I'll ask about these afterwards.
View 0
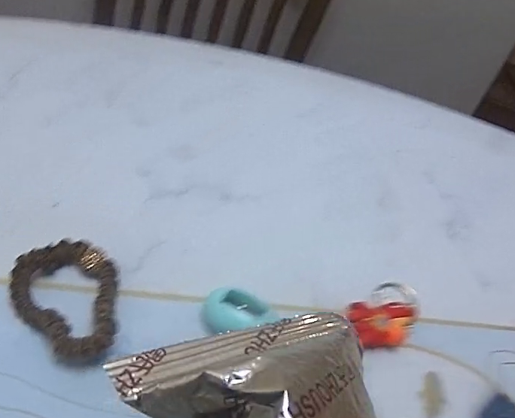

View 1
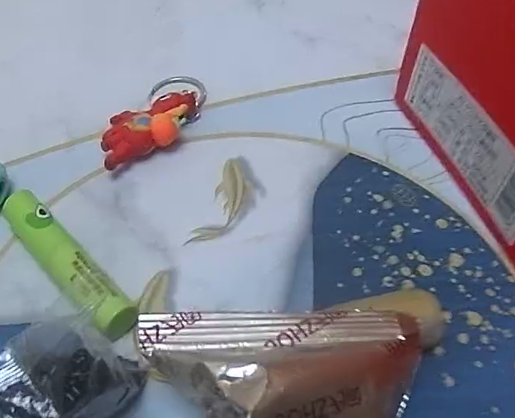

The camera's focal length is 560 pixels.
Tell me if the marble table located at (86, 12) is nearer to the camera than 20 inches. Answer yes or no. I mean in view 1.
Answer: yes
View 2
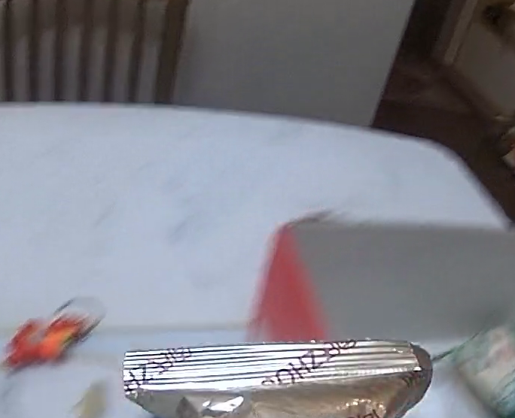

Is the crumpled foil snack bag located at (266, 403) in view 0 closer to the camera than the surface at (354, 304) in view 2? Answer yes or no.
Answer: yes
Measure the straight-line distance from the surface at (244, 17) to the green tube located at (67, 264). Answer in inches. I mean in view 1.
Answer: 8.2
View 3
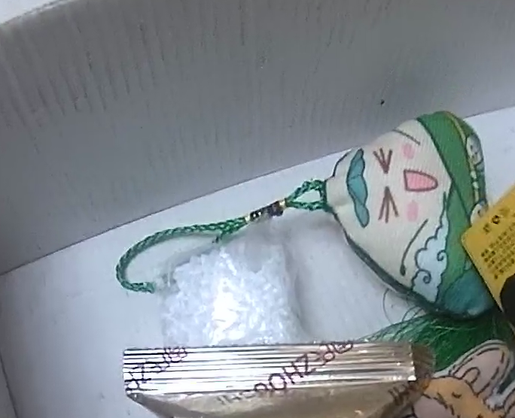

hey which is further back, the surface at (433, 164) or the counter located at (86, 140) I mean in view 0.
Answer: surface at (433, 164)
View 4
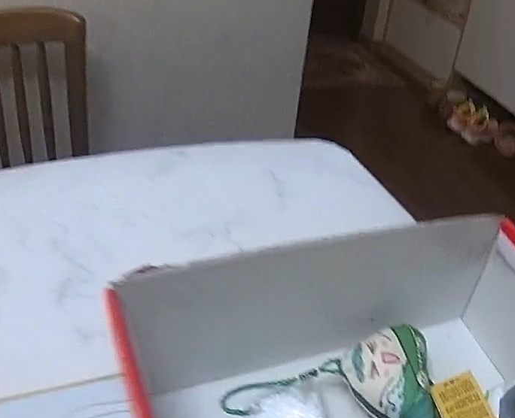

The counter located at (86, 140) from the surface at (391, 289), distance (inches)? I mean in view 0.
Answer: 9.5
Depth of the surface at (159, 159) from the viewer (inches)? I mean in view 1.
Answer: 10.4
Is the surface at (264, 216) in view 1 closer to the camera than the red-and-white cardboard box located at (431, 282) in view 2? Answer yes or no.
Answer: yes
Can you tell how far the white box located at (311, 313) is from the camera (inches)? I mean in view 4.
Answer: 14.6
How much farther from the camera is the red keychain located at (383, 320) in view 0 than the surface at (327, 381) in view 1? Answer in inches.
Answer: 7.5
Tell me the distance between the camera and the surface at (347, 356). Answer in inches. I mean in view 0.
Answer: 5.7
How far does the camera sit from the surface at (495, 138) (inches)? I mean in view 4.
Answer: 90.7
